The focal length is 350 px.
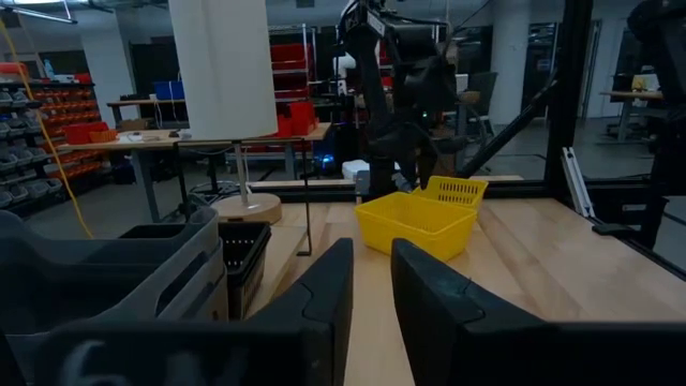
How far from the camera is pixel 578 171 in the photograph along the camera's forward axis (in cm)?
68.8

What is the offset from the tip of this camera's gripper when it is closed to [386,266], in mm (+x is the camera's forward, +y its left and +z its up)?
(400, -49, -84)

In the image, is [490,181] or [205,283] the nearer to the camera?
[205,283]

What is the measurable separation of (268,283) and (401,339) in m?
0.161

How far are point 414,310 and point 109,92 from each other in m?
5.804

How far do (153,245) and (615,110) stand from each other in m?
5.733

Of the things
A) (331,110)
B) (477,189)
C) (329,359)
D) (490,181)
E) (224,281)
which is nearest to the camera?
(329,359)

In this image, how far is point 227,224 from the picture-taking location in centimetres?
39.6

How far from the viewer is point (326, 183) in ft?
2.830

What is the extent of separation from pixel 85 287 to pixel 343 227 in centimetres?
41.5

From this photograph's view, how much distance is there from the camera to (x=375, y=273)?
491 mm

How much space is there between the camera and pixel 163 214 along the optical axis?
3.073m

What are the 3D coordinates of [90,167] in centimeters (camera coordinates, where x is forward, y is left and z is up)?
(363.8, 270.4, 30.0)

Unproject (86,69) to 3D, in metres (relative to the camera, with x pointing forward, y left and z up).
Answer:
(4.580, 3.465, 1.695)

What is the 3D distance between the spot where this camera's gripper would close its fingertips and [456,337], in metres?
0.049

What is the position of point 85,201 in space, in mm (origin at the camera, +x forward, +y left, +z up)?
(3519, 2670, -50)

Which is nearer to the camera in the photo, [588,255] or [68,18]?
[588,255]

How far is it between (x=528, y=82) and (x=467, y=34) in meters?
1.034

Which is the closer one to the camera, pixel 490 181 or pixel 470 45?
pixel 490 181

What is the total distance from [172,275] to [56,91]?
4.671 m

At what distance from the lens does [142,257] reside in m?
0.293

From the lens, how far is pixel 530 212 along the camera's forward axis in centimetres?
69.0

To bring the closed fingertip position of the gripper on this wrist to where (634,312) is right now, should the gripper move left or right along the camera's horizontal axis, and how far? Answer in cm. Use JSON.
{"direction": "right", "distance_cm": 31.6}

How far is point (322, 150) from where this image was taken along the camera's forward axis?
326.5 centimetres

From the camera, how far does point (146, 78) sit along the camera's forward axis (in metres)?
4.722

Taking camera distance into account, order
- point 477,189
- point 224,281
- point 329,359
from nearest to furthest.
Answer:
1. point 329,359
2. point 224,281
3. point 477,189

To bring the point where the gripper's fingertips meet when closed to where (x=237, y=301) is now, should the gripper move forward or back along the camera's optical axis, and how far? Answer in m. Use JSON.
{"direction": "forward", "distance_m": 0.190}
